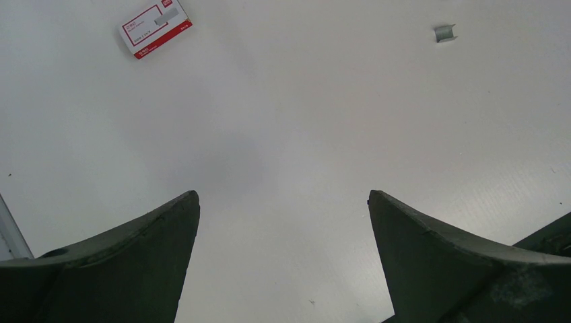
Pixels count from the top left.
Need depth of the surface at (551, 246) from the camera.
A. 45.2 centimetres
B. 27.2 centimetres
B. 27.2 centimetres

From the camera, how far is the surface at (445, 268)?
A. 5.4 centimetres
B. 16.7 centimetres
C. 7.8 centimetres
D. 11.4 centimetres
C. 7.8 centimetres

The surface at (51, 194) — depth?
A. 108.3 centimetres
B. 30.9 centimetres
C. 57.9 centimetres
B. 30.9 centimetres

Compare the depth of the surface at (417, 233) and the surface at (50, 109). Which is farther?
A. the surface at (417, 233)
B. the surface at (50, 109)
B. the surface at (50, 109)

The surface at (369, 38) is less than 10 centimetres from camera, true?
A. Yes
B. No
B. No

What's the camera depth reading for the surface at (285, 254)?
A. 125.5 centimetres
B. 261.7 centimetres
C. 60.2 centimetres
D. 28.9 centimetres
D. 28.9 centimetres

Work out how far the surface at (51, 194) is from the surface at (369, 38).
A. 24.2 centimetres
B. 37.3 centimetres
B. 37.3 centimetres

